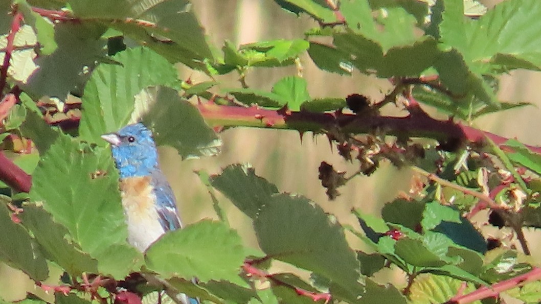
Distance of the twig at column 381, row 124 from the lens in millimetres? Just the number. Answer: 817
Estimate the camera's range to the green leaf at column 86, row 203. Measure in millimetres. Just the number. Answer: 644
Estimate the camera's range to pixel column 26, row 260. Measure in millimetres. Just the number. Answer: 648
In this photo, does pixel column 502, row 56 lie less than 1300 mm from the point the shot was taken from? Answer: Yes
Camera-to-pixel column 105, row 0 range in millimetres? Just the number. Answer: 704
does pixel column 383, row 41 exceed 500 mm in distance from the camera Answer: Yes
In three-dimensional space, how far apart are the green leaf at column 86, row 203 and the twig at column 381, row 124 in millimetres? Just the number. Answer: 233
